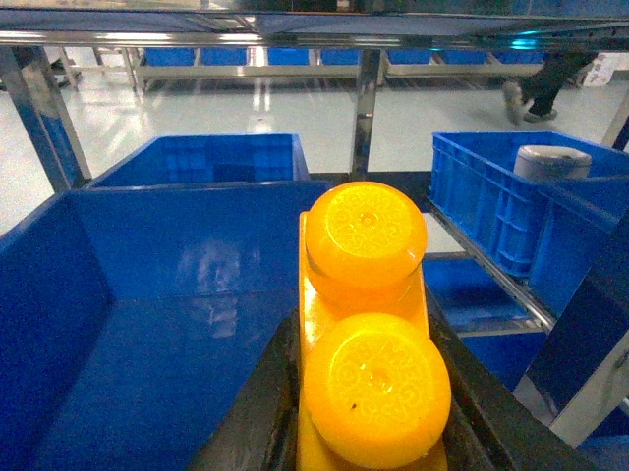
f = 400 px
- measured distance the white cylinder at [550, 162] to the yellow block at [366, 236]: 882 millimeters.
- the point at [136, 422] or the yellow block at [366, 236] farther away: The point at [136, 422].
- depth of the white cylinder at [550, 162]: 806 millimeters.
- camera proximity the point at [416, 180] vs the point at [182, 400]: The point at [182, 400].
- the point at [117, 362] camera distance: 467 millimeters.
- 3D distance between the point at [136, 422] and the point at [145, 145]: 596 millimeters.
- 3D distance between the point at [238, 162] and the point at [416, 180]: 443 millimeters.
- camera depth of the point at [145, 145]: 817 millimeters.
